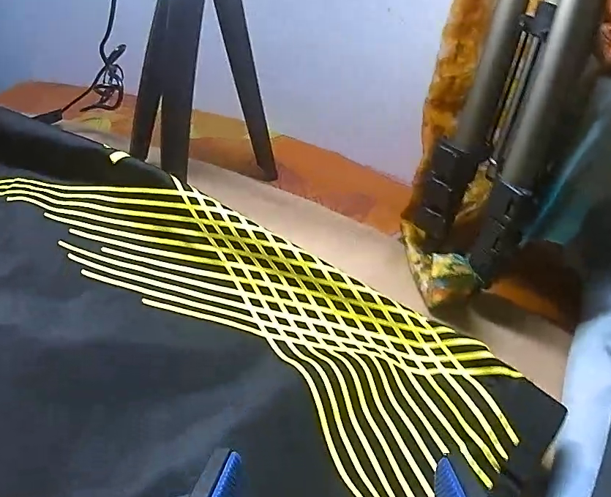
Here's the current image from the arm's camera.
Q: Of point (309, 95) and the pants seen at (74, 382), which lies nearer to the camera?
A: the pants seen at (74, 382)
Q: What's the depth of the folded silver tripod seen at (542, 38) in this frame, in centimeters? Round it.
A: about 20 cm
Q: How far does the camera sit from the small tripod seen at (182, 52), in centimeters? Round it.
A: about 24 cm
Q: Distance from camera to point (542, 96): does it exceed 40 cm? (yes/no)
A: no
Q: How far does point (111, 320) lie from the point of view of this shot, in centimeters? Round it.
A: about 20 cm
